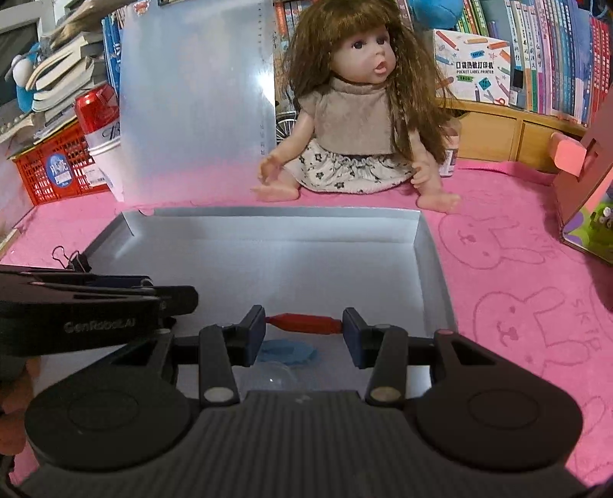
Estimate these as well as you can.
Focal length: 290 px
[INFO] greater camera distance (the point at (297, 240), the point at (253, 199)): The point at (253, 199)
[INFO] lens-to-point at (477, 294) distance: 18 centimeters
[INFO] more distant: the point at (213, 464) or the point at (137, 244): The point at (137, 244)
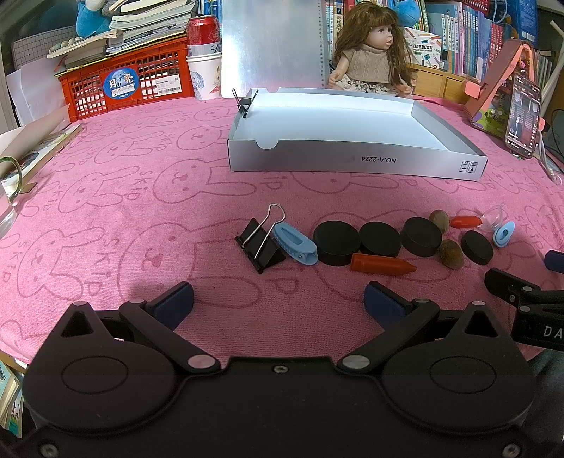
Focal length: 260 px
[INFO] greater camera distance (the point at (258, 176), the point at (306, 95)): The point at (306, 95)
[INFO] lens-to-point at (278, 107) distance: 40 centimeters
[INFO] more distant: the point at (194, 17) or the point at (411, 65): The point at (411, 65)
